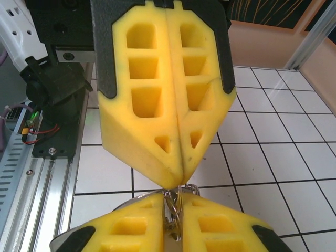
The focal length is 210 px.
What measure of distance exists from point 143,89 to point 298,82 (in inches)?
30.81

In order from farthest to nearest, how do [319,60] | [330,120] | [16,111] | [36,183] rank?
[319,60], [330,120], [16,111], [36,183]

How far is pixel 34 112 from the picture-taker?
42.4 cm

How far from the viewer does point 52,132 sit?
0.401 metres

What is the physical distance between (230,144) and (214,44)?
1.384ft

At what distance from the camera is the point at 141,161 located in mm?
76

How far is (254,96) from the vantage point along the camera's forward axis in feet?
1.976

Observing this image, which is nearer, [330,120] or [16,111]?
[16,111]

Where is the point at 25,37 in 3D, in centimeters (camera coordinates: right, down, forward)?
(-20.8, -13.3, 30.0)

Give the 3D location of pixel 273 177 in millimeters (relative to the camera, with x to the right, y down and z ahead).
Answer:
(226, 105, 442)

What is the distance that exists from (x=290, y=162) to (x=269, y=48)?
1.483ft

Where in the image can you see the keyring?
(170, 195)

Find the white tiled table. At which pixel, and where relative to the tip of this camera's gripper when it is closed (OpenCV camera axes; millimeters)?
(262,157), offset (214, 33, 377)

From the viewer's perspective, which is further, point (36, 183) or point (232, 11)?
point (232, 11)

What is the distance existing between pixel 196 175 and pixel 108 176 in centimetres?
16.9

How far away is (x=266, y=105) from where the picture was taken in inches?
23.13

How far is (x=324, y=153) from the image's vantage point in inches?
20.19

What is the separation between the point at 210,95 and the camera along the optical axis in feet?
0.255

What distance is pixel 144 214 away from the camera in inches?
2.83
